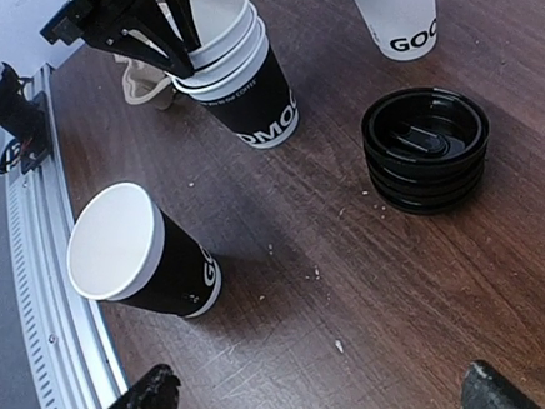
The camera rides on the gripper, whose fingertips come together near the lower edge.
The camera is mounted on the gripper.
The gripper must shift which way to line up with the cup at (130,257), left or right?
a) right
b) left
b
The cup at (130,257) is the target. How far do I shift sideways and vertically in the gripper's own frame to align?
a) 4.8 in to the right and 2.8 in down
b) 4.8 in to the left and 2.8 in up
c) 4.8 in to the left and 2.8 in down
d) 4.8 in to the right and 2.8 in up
c
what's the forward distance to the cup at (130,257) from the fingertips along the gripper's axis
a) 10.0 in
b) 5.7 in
b
